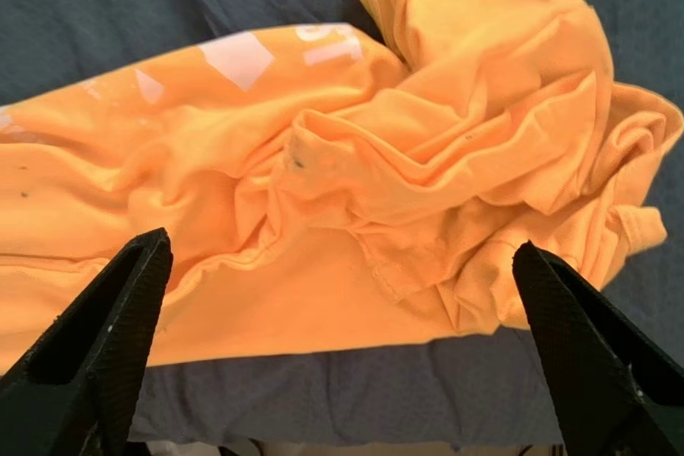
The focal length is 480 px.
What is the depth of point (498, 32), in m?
0.193
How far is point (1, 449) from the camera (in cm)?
6.2
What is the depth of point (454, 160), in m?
0.194
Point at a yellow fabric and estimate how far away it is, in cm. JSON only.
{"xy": [347, 166], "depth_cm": 18.8}
